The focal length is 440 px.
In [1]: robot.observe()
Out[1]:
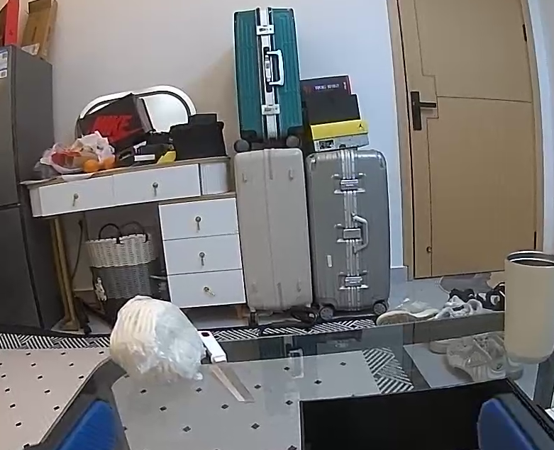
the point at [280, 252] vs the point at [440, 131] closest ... the point at [280, 252]
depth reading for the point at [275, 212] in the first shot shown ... 1.82 meters
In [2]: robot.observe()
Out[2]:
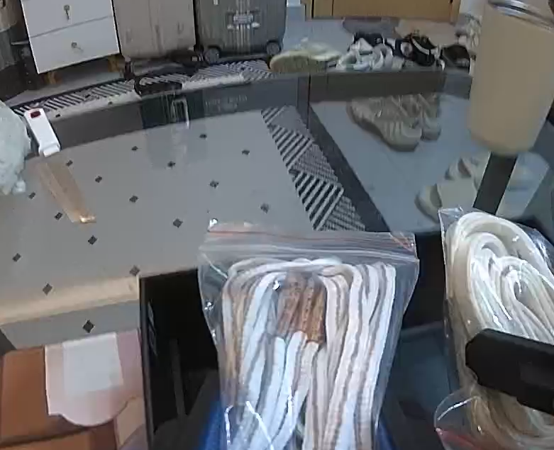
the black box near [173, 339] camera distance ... 0.18 meters
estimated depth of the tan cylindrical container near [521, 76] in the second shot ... 0.29 meters
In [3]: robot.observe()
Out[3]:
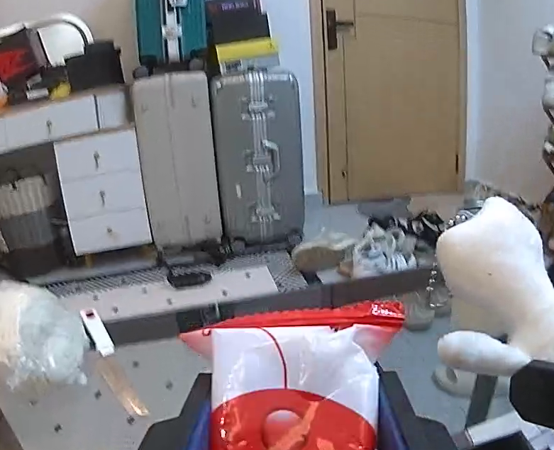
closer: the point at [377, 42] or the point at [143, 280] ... the point at [143, 280]
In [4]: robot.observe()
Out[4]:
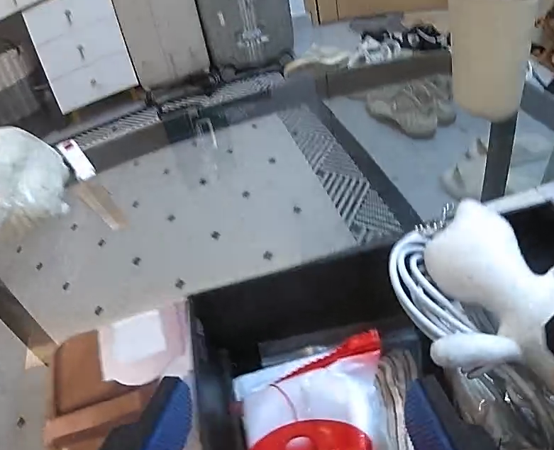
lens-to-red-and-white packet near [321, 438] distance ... 0.12 meters
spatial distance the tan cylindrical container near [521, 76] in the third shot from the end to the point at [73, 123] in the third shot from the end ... 0.41 meters
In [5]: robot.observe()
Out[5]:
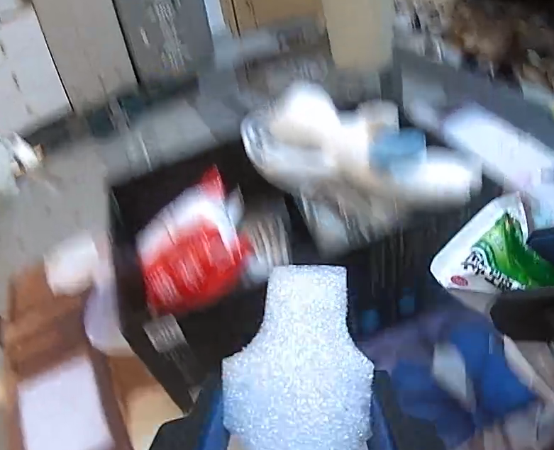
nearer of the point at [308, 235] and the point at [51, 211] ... the point at [308, 235]
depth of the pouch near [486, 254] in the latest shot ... 0.14 meters
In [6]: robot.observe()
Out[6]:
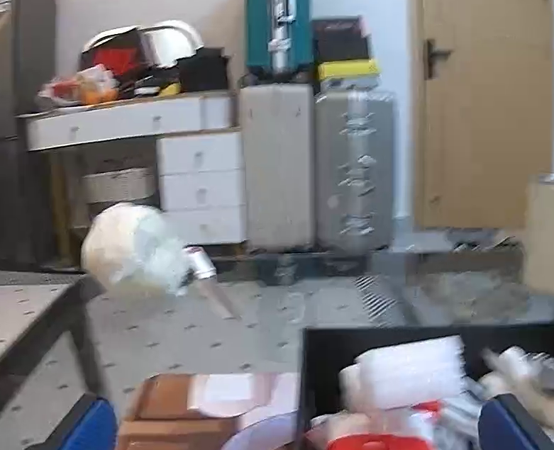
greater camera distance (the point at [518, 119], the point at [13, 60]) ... the point at [518, 119]
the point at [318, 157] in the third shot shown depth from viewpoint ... 2.27 meters
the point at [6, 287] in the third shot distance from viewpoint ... 0.38 meters
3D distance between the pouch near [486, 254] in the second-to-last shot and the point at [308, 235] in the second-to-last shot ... 0.13 meters
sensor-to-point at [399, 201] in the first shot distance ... 2.30 meters
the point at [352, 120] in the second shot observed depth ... 0.40 meters
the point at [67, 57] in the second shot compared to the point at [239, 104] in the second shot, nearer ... the point at [239, 104] in the second shot
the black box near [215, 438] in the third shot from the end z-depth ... 0.13 meters
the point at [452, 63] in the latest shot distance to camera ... 2.09 meters
